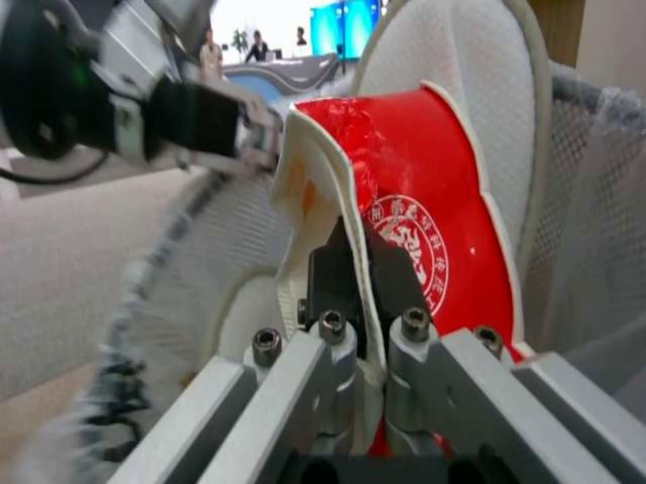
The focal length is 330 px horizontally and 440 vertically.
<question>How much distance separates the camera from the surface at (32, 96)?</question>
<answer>Approximately 14.8 cm.</answer>
